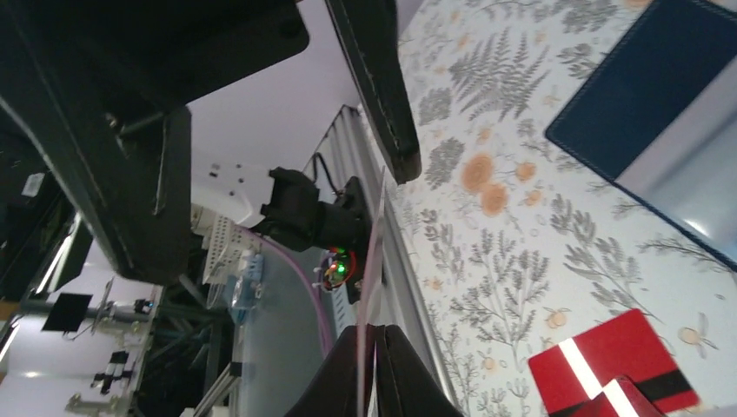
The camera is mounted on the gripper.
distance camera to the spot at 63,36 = 0.075 metres
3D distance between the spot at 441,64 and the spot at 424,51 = 0.063 metres
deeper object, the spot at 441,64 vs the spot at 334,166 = the spot at 334,166
